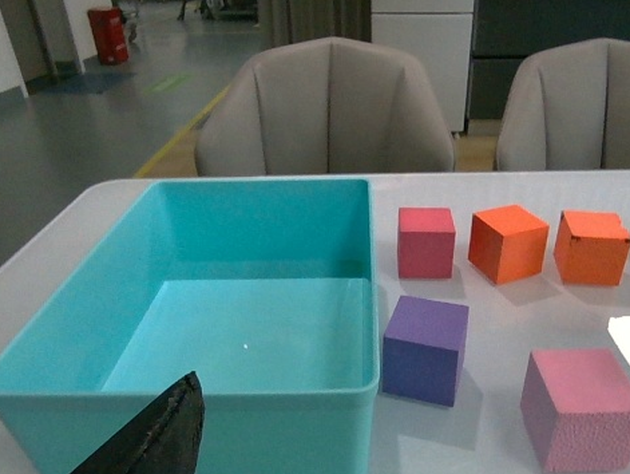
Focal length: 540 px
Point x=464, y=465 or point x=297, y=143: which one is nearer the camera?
point x=464, y=465
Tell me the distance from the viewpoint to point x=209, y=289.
0.582 metres
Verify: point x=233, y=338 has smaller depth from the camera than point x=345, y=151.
yes
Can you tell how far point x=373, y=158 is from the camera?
1.043 metres
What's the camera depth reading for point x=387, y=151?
1.027 metres
